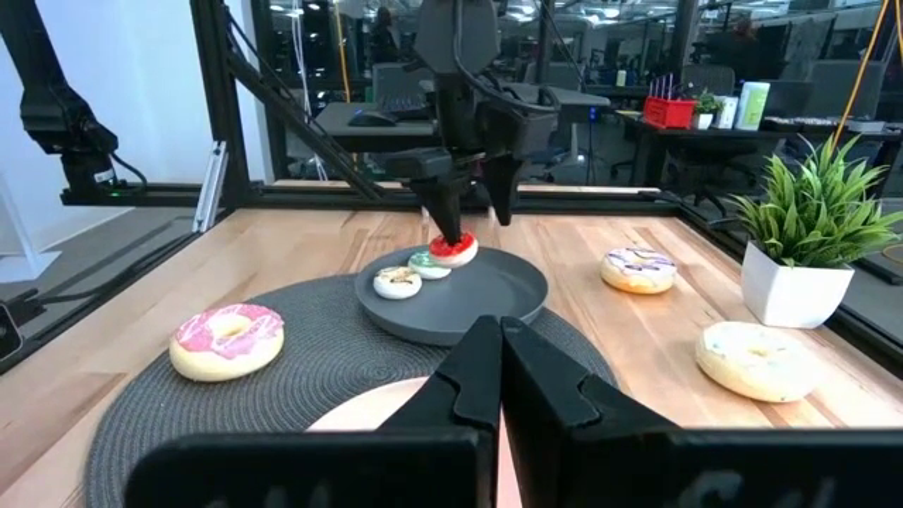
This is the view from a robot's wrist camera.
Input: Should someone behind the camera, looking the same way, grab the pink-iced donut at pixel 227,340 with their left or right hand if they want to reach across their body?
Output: Right
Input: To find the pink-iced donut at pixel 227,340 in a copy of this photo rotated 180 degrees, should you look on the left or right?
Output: Right
